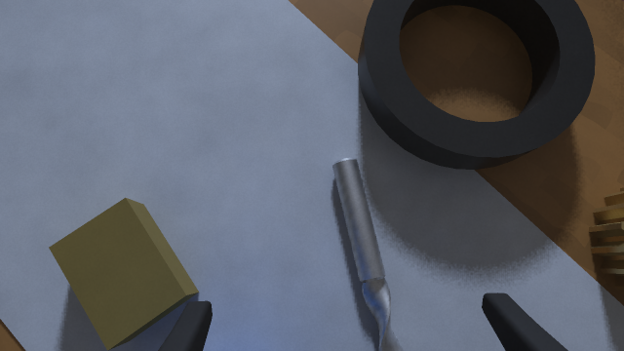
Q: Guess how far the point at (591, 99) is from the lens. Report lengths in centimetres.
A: 21.4 centimeters
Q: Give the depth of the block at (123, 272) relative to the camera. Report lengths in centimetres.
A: 17.1 centimeters
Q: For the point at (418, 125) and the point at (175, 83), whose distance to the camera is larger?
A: the point at (175, 83)
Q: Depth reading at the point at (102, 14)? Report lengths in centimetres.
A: 22.0 centimeters
